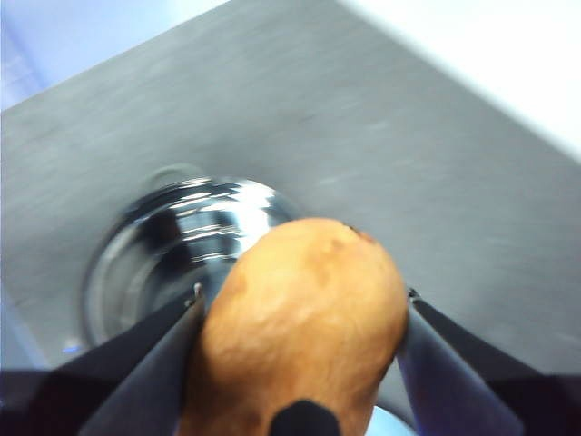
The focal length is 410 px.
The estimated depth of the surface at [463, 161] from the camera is 64.6 cm.
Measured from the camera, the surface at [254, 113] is 68.4 cm away.
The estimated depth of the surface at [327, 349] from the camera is 9.1 cm.
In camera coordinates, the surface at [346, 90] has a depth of 71.5 cm.
